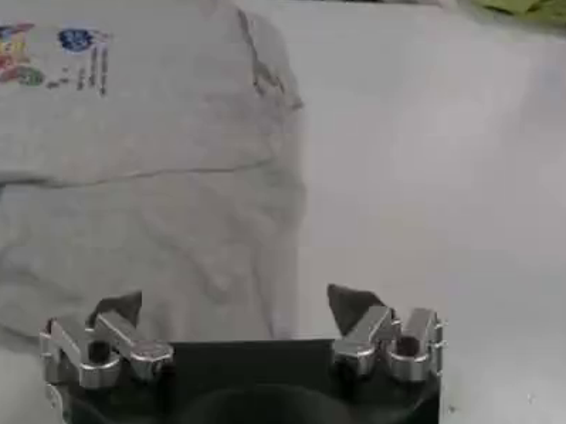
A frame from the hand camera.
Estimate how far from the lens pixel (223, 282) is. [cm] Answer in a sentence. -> Pixel (223, 282) appears at a camera distance of 26 centimetres.
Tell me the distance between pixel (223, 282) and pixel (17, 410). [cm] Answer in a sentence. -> As the crow flies, pixel (223, 282) to pixel (17, 410) is 11 centimetres.
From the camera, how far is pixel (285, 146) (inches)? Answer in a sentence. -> The camera is separated from pixel (285, 146) by 14 inches.
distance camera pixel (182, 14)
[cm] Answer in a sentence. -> The z-distance from the camera to pixel (182, 14) is 54 centimetres.
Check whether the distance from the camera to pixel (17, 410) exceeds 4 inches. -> yes
